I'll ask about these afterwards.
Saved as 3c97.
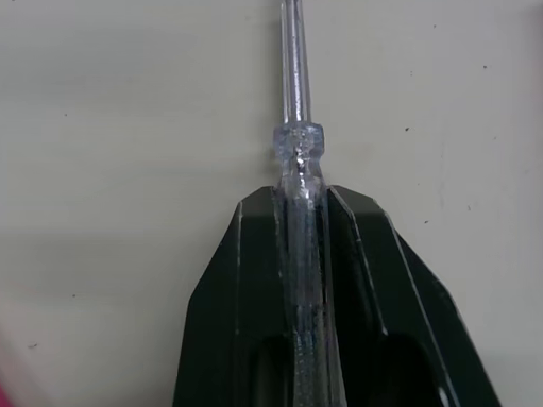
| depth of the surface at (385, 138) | 112 millimeters |
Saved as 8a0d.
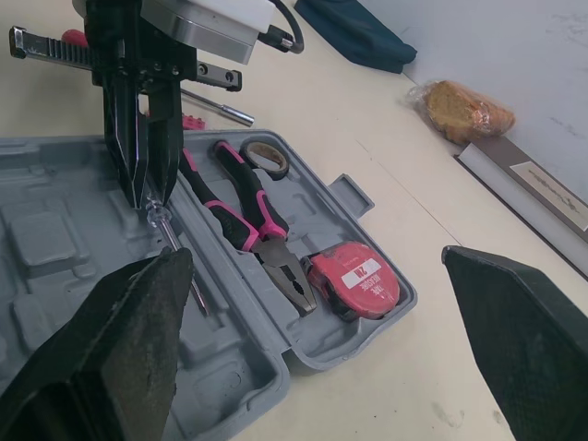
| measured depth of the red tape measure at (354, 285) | 240 millimeters |
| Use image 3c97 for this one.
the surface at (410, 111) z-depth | 114 millimeters |
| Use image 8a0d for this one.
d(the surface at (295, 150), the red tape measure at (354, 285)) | 171 millimeters |
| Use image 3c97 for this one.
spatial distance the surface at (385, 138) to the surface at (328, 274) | 47 millimeters |
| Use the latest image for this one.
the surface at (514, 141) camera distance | 667 millimeters |
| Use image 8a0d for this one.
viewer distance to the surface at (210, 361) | 177 millimeters |
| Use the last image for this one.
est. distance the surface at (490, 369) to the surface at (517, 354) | 11 millimeters |
